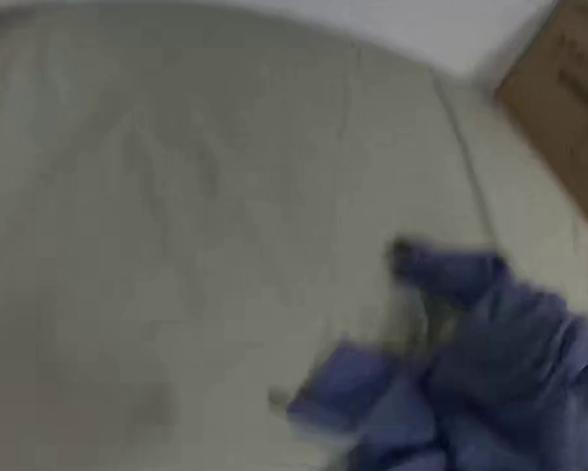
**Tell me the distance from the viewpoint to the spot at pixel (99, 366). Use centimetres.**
roughly 21 cm

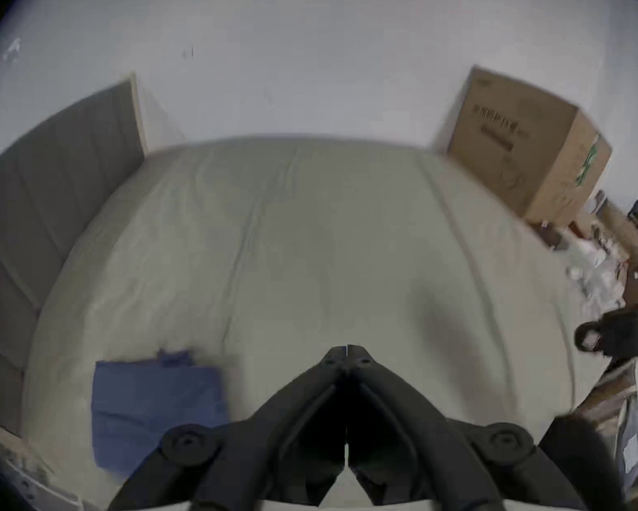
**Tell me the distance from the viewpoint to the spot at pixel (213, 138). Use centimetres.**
roughly 87 cm

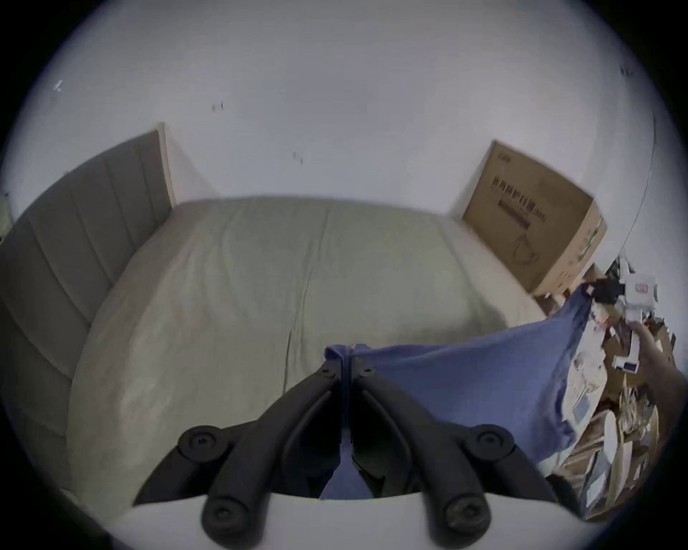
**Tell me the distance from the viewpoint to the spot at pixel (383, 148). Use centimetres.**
roughly 75 cm

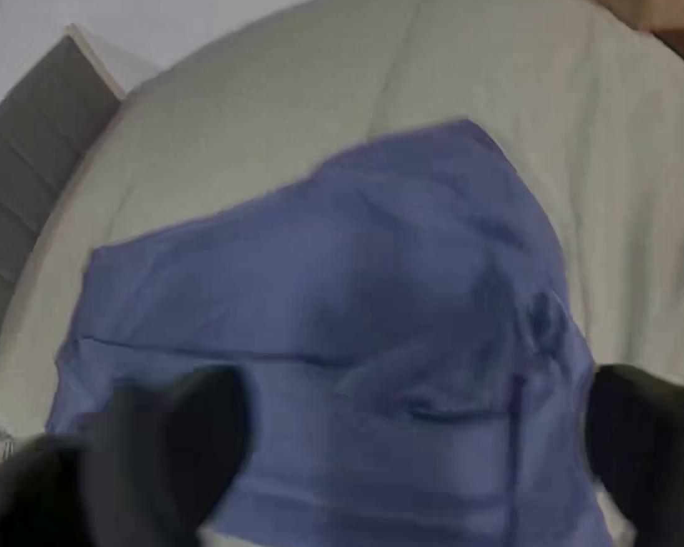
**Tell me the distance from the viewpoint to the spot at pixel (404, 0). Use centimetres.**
roughly 59 cm

